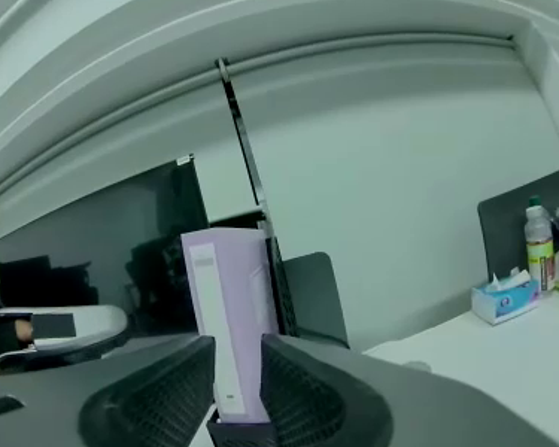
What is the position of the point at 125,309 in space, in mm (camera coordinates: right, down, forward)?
(-252, 146, 308)

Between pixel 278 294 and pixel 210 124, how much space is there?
69.2 centimetres

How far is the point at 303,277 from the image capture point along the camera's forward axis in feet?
1.48

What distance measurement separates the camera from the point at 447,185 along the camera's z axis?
756 millimetres

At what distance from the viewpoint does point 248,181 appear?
765 mm

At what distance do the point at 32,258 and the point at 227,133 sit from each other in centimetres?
71.0

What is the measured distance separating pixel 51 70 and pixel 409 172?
1.52 meters

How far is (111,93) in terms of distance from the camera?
67.7 cm

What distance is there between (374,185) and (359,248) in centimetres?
21.9

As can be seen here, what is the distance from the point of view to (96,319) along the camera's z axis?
12.5 cm

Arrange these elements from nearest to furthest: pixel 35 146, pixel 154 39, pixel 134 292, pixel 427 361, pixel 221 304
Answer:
pixel 221 304 < pixel 134 292 < pixel 427 361 < pixel 154 39 < pixel 35 146

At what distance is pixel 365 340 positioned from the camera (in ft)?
2.35

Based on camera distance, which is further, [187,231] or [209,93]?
[209,93]

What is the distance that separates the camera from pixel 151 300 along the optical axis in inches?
12.23

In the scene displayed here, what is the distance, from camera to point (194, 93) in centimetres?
79.2

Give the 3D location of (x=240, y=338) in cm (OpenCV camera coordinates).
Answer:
(-3.6, 11.5, 20.7)

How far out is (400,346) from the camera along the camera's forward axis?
44.9 centimetres

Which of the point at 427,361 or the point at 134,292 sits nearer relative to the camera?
the point at 134,292

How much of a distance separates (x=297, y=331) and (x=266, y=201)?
1.465 ft

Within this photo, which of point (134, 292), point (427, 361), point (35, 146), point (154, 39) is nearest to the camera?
point (134, 292)

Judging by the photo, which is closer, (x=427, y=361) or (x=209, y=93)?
(x=427, y=361)

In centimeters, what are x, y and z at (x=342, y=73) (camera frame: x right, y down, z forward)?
(26.2, -58.3, 79.4)

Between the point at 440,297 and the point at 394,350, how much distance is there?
43.2 cm
